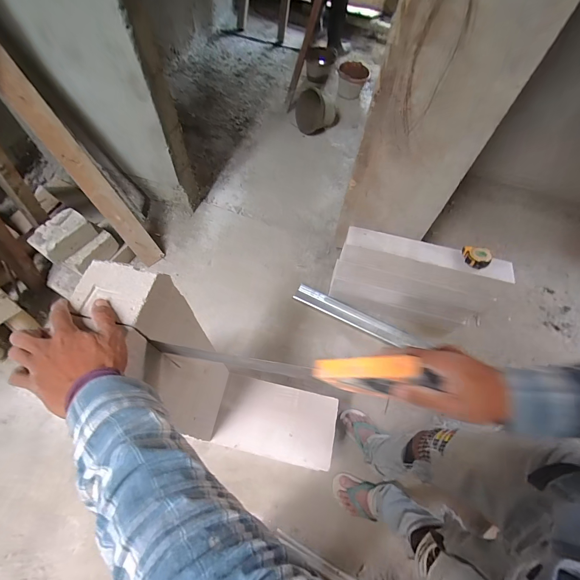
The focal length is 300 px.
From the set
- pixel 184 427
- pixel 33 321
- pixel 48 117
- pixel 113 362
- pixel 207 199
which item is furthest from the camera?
pixel 207 199

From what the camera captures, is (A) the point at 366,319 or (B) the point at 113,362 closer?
(B) the point at 113,362

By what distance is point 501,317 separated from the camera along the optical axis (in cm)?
148.3

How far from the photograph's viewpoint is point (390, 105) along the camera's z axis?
81.8 centimetres

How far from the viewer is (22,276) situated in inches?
51.13

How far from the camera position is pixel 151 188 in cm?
153.1

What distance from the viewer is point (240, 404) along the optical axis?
2.949ft

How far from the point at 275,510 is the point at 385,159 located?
1.24m

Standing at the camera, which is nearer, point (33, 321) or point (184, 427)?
point (184, 427)

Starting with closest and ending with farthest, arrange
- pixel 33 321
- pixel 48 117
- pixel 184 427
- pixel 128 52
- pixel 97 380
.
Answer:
pixel 97 380 → pixel 184 427 → pixel 128 52 → pixel 48 117 → pixel 33 321

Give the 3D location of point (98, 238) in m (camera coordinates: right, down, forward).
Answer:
(-0.807, -0.216, 1.275)

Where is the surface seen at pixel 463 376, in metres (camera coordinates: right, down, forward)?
(0.172, 0.086, 0.301)

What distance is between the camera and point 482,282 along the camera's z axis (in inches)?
42.76

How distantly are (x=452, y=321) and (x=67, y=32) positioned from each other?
5.718 ft

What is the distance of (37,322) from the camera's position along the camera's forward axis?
126.8 centimetres

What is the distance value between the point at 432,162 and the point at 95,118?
1.32 metres

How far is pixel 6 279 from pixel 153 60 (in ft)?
3.63

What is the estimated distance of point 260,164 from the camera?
6.086 feet

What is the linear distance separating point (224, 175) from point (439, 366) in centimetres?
177.4

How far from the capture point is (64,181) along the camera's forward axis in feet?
5.47

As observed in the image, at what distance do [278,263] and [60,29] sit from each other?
1118mm

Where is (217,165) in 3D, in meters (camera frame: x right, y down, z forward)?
(-0.439, -0.750, 1.824)
